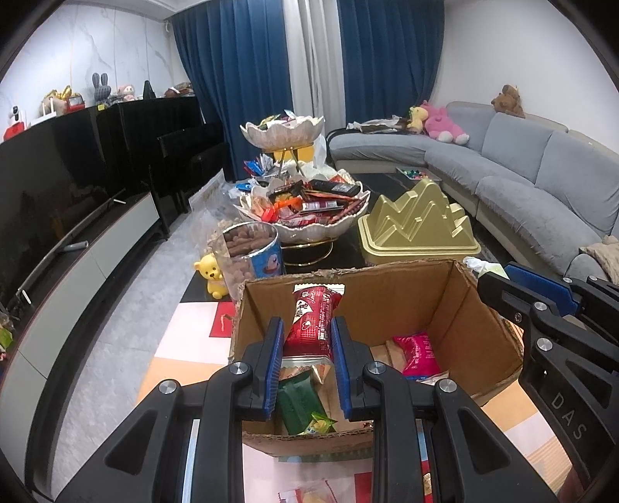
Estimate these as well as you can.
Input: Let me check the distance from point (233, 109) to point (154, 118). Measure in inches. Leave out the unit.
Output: 35.8
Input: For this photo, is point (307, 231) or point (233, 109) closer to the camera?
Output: point (307, 231)
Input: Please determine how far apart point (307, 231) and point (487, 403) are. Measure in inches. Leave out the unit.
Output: 15.6
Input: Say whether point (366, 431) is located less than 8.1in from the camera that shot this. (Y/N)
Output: Y
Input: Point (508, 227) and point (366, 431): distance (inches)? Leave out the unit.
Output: 46.9
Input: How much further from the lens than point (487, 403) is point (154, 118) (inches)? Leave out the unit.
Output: 46.7
